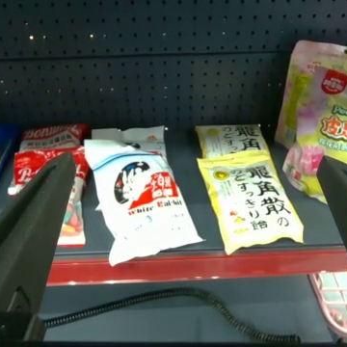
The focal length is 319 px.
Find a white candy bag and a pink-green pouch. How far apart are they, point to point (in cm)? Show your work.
White candy bag: at (142, 193), depth ≈ 47.2 cm
Pink-green pouch: at (345, 106), depth ≈ 45.5 cm
Offset across the image ≈ 32.0 cm
Depth offset = 47.2 - 45.5 = 1.7 cm
Straight-line distance = √(offset across the image² + depth offset²) = √(32.0² + 1.7²) = 32.0 cm
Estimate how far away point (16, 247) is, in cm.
8.3
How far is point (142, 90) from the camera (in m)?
0.581
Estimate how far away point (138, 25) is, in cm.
50.2
